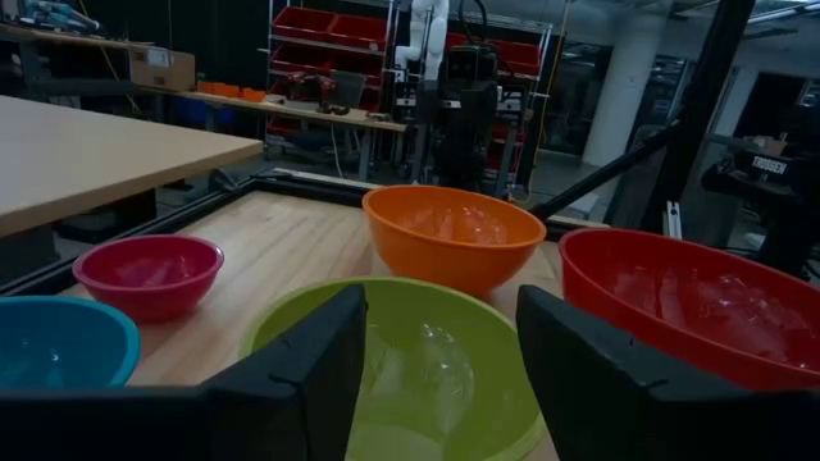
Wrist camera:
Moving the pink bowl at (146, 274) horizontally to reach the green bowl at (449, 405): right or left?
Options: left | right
right
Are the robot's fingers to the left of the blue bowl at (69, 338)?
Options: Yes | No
No
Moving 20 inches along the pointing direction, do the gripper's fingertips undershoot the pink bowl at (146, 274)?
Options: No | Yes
No
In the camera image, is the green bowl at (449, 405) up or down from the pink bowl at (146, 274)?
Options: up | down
down
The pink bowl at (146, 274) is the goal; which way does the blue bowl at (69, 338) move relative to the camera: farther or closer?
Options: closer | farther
farther
